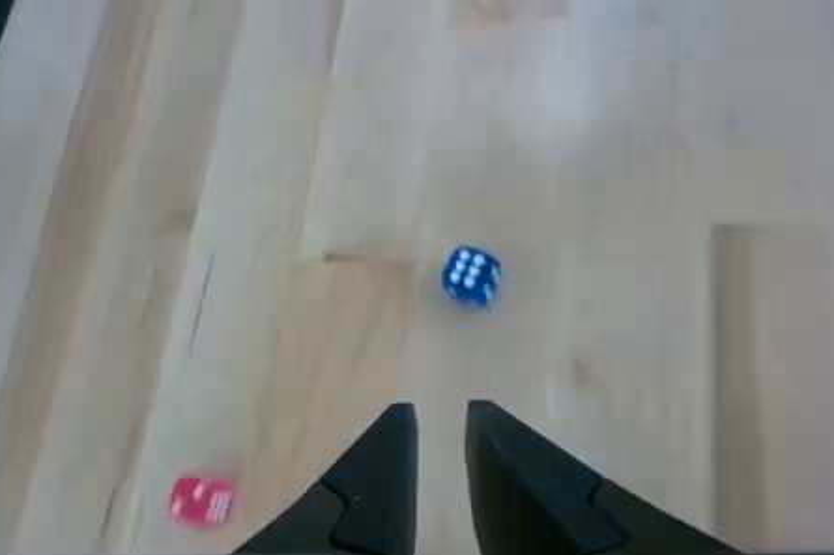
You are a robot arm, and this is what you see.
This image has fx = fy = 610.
<question>Depth of the small red die at pixel (201, 498) from the viewer? In centimetres, please. Just the number.</question>
<answer>18.7</answer>
<question>Determine the distance from the small red die at pixel (201, 498) to the small blue die at pixel (472, 275). In centimetres, please. Just the number.</question>
<answer>10.7</answer>
<question>Grasp planning: width of the small red die at pixel (201, 498)? In centimetres, please. Just the number.</question>
<answer>1.9</answer>
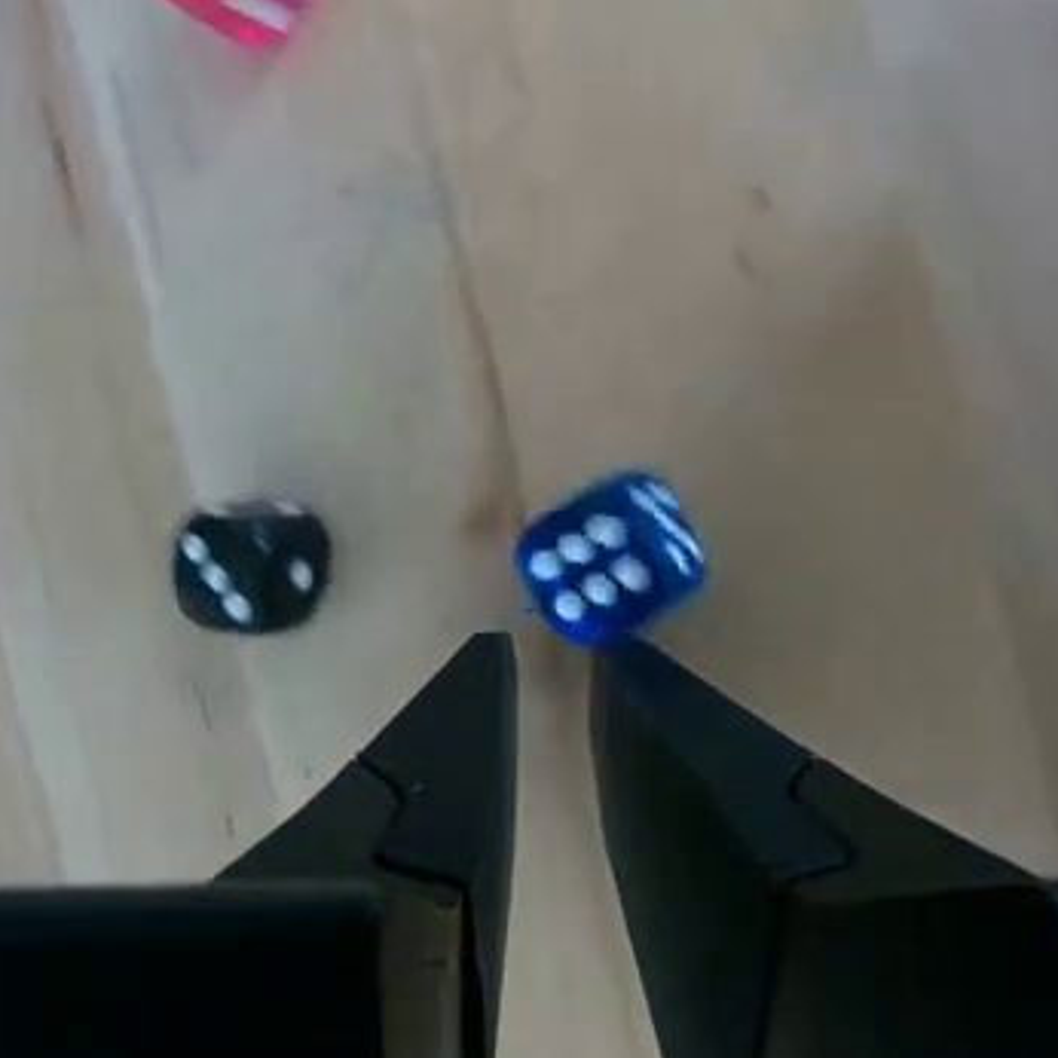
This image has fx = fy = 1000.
<question>Depth of the tiny blue die from the viewer? In centimetres, please. Just the number.</question>
<answer>9.9</answer>
<question>Grasp planning: width of the tiny blue die? In centimetres, please. Just the number.</question>
<answer>1.7</answer>
